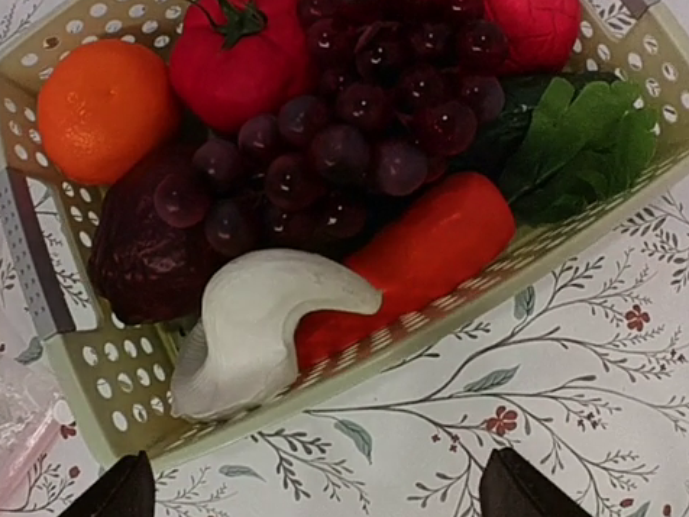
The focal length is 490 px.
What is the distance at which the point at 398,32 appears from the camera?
0.175 m

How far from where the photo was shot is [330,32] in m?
0.172

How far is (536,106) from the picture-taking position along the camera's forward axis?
0.611 ft

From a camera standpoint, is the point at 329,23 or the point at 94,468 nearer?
the point at 329,23

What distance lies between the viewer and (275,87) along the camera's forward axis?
0.627ft

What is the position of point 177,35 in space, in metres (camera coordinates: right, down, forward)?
(-0.090, -0.120, 0.237)

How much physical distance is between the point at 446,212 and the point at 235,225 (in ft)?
0.276

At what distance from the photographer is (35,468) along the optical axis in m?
0.246

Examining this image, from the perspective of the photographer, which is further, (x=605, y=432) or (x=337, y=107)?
(x=605, y=432)

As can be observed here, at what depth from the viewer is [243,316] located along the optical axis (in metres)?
0.174

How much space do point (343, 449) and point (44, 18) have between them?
0.262 metres

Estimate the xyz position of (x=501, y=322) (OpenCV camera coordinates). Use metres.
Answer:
(0.079, 0.032, 0.238)

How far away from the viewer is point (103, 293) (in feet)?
0.658

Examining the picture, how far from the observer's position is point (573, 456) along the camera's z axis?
0.745 feet

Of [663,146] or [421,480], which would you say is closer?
[663,146]

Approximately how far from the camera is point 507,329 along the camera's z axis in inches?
9.35

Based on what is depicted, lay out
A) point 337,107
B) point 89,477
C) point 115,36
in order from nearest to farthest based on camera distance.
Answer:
point 337,107 < point 115,36 < point 89,477

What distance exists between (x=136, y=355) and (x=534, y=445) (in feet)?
0.660

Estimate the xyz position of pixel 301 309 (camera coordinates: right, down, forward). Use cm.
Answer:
(-1.5, 1.8, 17.6)

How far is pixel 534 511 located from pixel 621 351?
19.6cm

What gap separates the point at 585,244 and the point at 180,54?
18.5 centimetres

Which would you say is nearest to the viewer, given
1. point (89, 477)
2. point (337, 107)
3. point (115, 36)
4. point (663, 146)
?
point (337, 107)

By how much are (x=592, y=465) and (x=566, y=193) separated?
14.4cm
